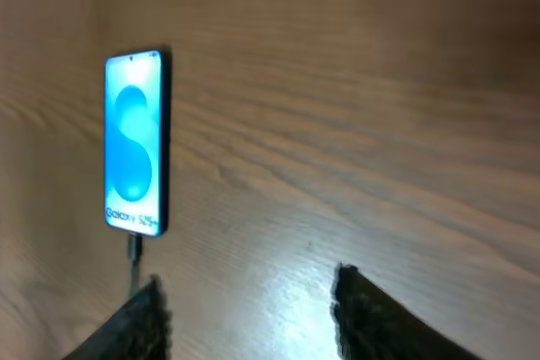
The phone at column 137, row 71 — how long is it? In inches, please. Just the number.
6
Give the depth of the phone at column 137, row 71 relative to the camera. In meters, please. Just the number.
0.28
